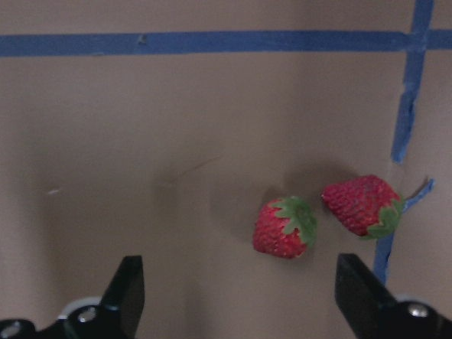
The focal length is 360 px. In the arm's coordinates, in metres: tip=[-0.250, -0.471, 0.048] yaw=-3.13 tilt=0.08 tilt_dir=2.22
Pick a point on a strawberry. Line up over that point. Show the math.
Strawberry: at (284, 233)
Where the gripper would land: (231, 228)
Gap right in the picture ≈ 0.024 m
Gap up in the picture ≈ 0.009 m
Picture right, in the arm's axes = (cos(yaw), sin(yaw)) = (cos(-3.13), sin(-3.13)) = (-1.000, -0.012)
Picture up, in the arm's axes = (-sin(yaw), cos(yaw)) = (0.012, -1.000)
Move = gap right × picture right + gap up × picture up = 0.024 × (-1.000, -0.012) + 0.009 × (0.012, -1.000) = (-0.024, -0.009) m
New position = tip + move = (-0.250, -0.471) + (-0.024, -0.009) = (-0.274, -0.480) m
Distance to move = √((-0.024)² + (-0.009)²) = 0.026 m
Already lined up (within 0.02 m)? 0.026 ≥ 0.02, so no
